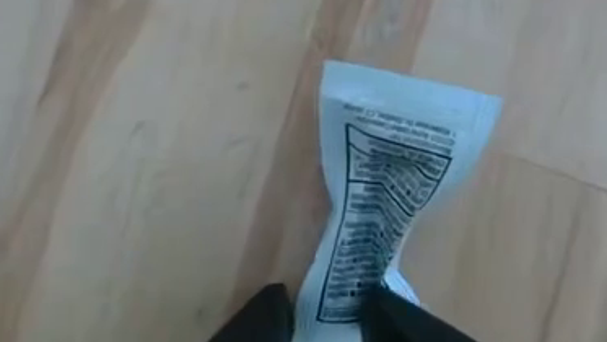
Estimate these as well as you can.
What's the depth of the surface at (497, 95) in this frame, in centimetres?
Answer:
10.0 centimetres
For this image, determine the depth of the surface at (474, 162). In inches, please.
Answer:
3.8 inches
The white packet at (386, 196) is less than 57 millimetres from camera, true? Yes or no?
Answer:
no
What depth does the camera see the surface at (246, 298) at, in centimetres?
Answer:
9.2 centimetres
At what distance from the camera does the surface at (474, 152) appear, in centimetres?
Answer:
9.6 centimetres
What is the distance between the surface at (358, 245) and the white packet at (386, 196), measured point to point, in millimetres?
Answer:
10 millimetres
